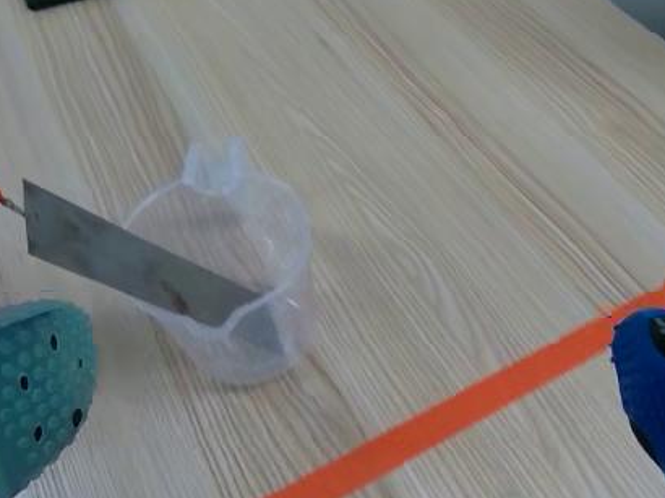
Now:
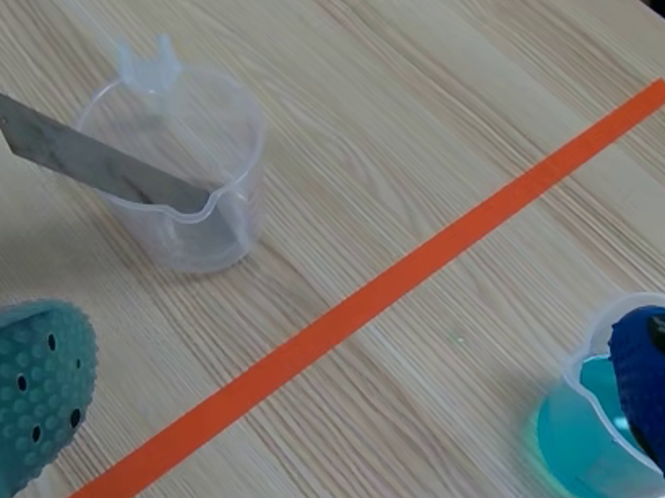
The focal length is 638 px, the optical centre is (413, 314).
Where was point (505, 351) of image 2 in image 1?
out of view
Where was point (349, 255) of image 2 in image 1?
[400, 382]
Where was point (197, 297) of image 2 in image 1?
[229, 408]
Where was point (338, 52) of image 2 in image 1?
[430, 162]
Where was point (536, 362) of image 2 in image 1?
out of view
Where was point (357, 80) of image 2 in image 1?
[445, 191]
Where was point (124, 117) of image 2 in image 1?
[179, 218]
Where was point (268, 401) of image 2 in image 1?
out of view
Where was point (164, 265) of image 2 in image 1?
[204, 369]
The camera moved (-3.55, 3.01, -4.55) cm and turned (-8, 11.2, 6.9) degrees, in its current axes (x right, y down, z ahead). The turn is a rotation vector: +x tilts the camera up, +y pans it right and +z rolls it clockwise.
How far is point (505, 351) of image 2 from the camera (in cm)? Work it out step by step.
Same point in image 1: out of view, so can't triangulate
Depth by eye ~ 38.1 cm
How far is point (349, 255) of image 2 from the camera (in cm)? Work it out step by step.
Same point in image 1: (400, 382)
Lens distortion: small
Without the rotation = (400, 382) rotated by (8, -11.2, -6.9) degrees = (277, 302)
Shift in x = 277 - 349 = -72 px
Pixels from centre = 277 - 413 = -136 px
Depth = (focal length * move right - pixels from centre * move ahead) / shift = (638 * (-3.55) - (-136) * (-4.55)) / (-72) = (-2264.9 - 618.8) / (-72) = -2883.7 / (-72) = 40.1 cm
